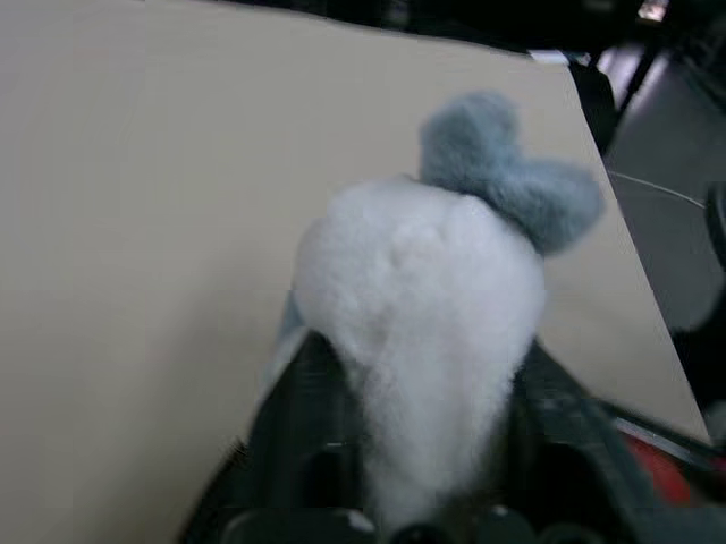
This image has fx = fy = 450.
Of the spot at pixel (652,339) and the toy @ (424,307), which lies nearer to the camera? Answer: toy @ (424,307)
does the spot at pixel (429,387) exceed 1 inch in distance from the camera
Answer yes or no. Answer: yes
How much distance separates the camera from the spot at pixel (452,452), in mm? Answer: 62
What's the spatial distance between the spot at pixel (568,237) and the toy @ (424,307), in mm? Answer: 29
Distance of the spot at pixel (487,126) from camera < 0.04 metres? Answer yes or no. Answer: no
